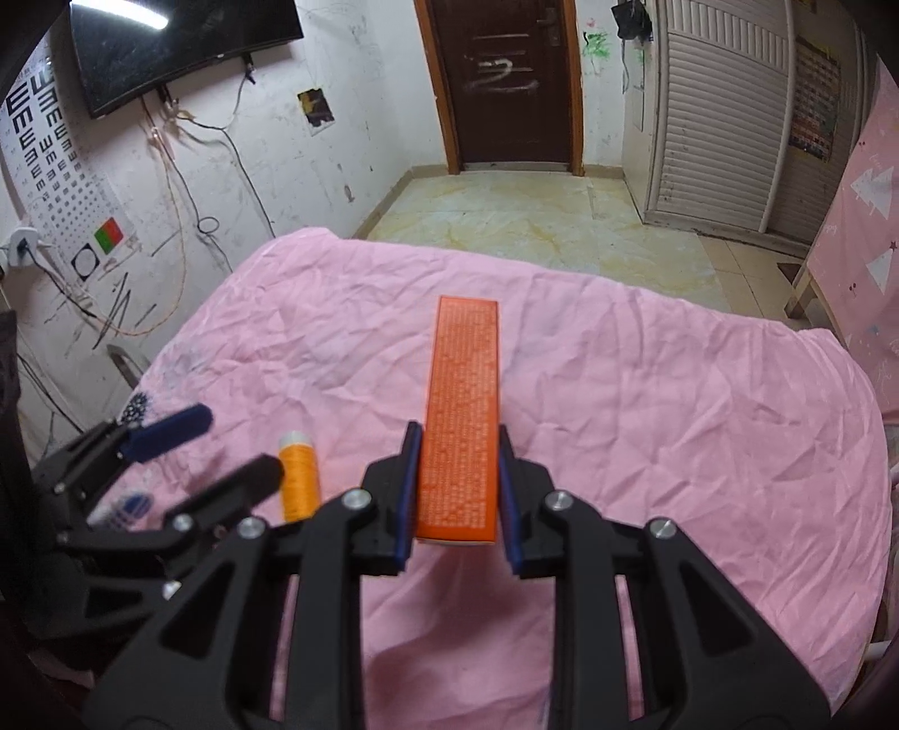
Could you tell me the width of the long orange box, in m?
0.023
How far away from the viewer does the pink bedsheet at (735, 427) sit, in m?
0.131
